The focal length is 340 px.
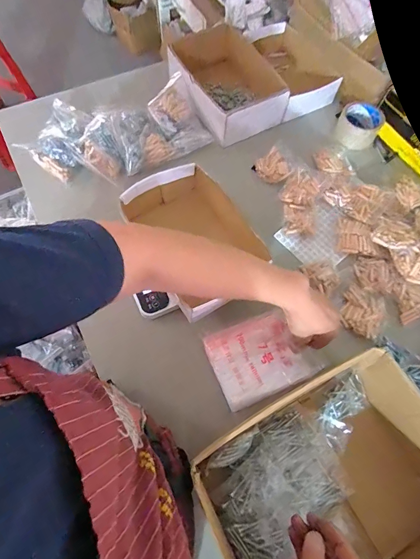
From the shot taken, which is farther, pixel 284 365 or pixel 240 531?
pixel 284 365

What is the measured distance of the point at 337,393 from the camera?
0.53 metres

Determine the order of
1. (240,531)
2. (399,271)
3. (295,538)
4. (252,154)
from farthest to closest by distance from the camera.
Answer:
(252,154) → (399,271) → (240,531) → (295,538)

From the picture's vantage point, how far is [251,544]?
0.42 metres

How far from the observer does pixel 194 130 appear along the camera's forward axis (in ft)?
2.44

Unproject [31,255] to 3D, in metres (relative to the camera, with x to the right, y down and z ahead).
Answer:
(-0.122, -0.016, 0.230)

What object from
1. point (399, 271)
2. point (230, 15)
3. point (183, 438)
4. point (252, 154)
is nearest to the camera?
point (183, 438)

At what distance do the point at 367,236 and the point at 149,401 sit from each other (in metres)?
0.50

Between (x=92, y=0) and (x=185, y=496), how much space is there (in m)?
2.61

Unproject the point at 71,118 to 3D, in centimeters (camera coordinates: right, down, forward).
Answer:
(-30.2, -35.1, 73.4)

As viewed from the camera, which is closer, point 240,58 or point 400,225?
point 400,225

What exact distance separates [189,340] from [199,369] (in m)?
0.05

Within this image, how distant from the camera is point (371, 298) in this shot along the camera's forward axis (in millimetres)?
607

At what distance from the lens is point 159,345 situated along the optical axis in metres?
0.58

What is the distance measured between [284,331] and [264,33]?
0.76 meters

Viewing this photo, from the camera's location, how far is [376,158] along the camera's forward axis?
2.451 feet

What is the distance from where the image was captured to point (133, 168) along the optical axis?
27.03 inches

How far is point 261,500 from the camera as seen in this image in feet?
1.40

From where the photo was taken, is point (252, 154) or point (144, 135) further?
point (252, 154)

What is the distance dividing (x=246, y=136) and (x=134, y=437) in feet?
2.20

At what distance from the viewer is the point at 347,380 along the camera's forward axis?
526 millimetres

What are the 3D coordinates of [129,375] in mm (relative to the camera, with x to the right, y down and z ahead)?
(-134, 160, 561)

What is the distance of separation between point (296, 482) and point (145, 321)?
33.3cm
